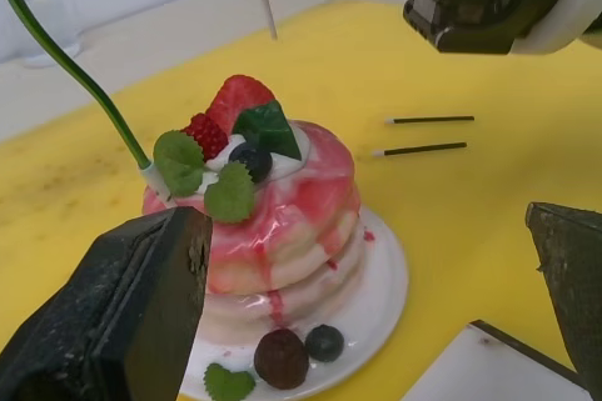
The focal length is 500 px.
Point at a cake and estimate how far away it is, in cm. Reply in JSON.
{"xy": [289, 245], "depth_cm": 17.2}
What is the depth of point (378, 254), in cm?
22.3
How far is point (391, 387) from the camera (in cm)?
19.0
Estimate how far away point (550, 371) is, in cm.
18.1
